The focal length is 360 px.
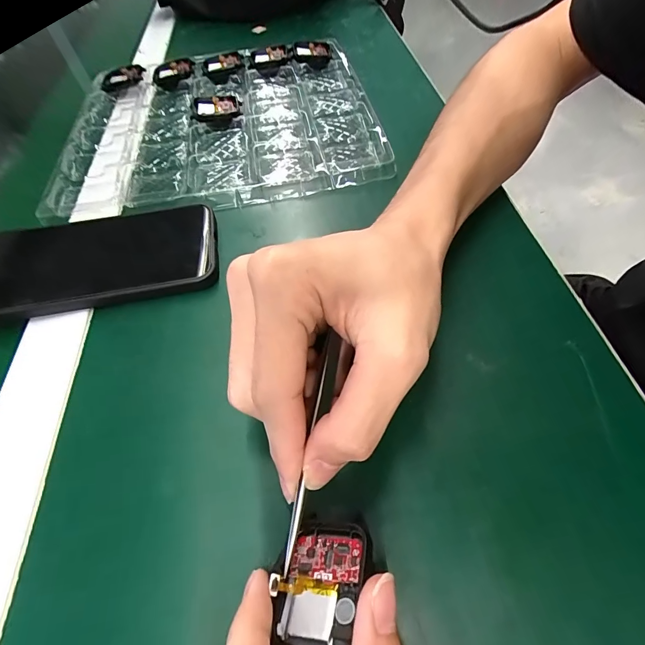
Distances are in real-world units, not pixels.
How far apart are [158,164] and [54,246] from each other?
116 millimetres

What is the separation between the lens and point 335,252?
0.144 metres

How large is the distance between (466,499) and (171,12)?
0.740 meters

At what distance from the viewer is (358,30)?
18.41 inches

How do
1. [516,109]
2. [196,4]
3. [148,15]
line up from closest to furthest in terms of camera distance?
[516,109] → [196,4] → [148,15]

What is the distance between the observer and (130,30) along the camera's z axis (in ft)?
2.155

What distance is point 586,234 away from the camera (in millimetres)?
1295

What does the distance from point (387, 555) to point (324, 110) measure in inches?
14.54

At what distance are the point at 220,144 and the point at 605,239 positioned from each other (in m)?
1.444

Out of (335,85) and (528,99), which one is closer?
(528,99)

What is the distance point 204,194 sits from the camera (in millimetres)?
285

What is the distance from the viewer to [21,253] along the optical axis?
249 millimetres

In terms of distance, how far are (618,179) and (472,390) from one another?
1.816 meters

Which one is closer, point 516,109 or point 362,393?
point 362,393

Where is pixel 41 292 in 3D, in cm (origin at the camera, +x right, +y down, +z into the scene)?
(-18.2, -1.9, 23.3)

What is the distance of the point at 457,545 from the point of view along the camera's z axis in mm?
151

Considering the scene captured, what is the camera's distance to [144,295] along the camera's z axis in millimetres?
229

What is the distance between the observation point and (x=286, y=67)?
390mm

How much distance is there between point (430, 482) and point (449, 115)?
0.778ft

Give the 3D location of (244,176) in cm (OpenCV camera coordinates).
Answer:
(-6.6, -12.4, 30.5)

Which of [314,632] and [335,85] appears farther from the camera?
[335,85]

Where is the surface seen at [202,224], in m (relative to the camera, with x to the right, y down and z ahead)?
(-0.087, -0.071, 0.261)

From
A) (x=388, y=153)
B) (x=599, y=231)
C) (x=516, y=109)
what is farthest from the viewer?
(x=599, y=231)
